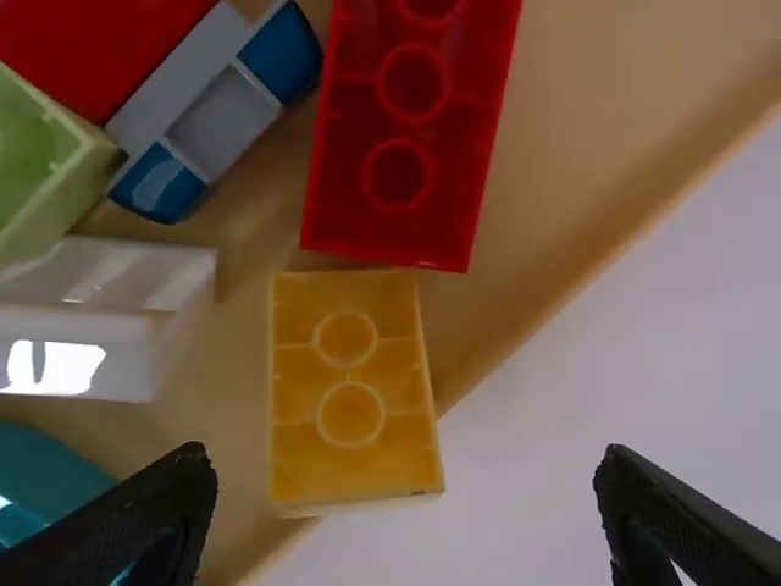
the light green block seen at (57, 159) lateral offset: left: 5.9 cm
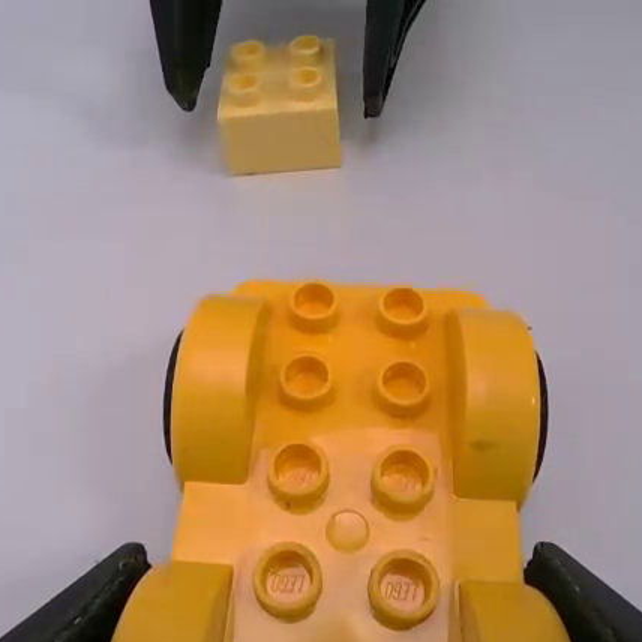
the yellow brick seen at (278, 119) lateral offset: left: 1.4 cm
